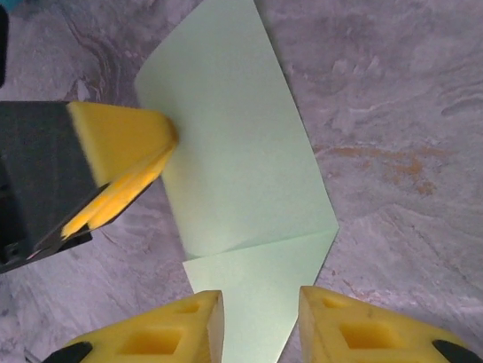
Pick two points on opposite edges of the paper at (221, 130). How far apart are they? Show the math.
Real size: about 15.1 cm
Edge pixels: (184, 19), (290, 332)
Size in pixels = sqrt((290 - 184)^2 + (332 - 19)^2) = 330 px
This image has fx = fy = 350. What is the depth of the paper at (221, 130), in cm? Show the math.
Depth = focal length * real size / size in pixels = 350 * 15.1 / 330 = 16.0 cm
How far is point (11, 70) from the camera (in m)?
0.374
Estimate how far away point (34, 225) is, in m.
0.131
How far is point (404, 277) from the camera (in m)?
0.111
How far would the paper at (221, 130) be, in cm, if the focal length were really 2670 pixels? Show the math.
Depth = focal length * real size / size in pixels = 2670 * 15.1 / 330 = 122.2 cm
